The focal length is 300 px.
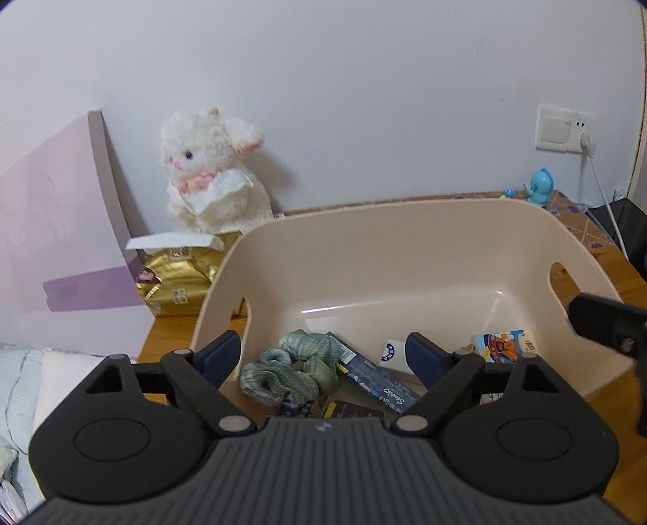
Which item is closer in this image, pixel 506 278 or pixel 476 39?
pixel 506 278

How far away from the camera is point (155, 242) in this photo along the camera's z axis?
12.62 inches

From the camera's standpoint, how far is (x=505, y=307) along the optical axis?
0.294m

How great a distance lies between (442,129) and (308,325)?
381 millimetres

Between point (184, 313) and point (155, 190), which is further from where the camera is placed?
point (155, 190)

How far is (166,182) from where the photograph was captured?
0.490 meters

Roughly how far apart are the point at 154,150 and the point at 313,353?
0.451 meters

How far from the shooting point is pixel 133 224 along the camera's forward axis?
532 millimetres

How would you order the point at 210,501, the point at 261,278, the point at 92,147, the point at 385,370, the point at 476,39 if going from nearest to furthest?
the point at 210,501
the point at 385,370
the point at 261,278
the point at 476,39
the point at 92,147

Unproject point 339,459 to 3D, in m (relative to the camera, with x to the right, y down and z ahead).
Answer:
(0.003, 0.038, 0.049)

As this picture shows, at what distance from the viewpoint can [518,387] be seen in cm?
6.7

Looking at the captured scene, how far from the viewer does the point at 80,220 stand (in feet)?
1.420

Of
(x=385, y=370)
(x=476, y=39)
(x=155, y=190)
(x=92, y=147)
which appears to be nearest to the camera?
(x=385, y=370)

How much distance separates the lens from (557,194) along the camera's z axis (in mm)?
474

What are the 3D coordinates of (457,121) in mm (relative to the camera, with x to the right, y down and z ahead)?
(223, -237, 432)

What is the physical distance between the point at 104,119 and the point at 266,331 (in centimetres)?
49.1

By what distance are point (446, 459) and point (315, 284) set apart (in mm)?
275

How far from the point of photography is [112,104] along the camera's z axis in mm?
381

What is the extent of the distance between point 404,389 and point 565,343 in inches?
6.09

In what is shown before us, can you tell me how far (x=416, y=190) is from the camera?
0.516 m

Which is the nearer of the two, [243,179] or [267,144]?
[243,179]

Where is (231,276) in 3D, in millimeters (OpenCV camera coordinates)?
(-77, 11, 242)

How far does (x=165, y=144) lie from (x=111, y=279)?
0.317 m
